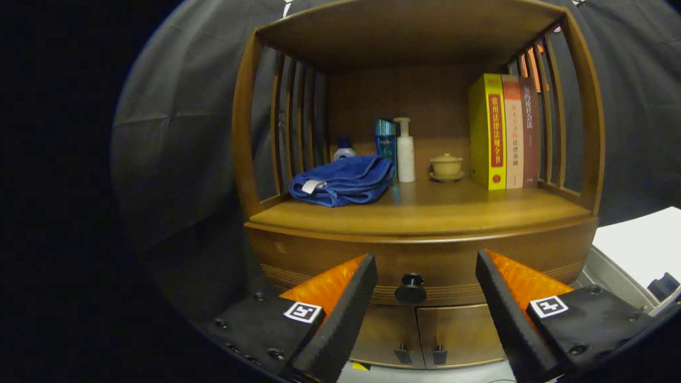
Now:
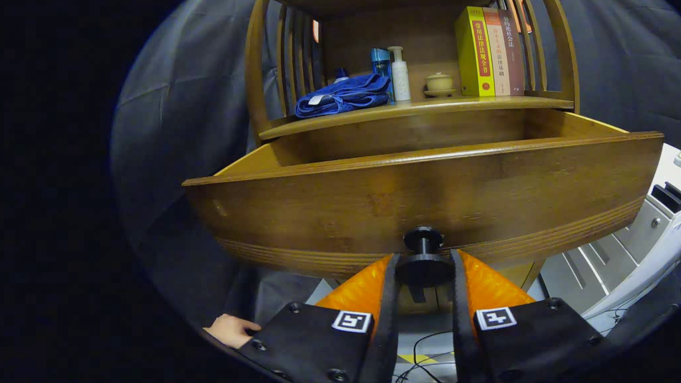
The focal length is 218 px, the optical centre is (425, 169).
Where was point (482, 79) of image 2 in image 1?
[493, 170]
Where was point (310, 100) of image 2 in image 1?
[303, 186]
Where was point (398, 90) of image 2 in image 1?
[402, 171]
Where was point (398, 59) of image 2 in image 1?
[404, 134]
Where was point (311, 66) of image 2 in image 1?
[311, 130]
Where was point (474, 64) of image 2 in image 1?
[486, 150]
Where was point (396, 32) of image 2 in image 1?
[405, 96]
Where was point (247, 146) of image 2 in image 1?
hidden
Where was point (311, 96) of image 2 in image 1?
[306, 178]
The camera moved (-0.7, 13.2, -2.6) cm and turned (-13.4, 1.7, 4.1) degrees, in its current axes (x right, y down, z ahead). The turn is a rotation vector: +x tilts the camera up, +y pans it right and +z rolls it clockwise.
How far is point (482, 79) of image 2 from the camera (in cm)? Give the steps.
Same point in image 1: (493, 170)
Lens distortion: too large to triangulate
Depth by eye ≈ 47.6 cm
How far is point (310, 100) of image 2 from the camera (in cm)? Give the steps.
Same point in image 1: (303, 186)
Lens distortion: too large to triangulate
Depth by eye ≈ 39.7 cm
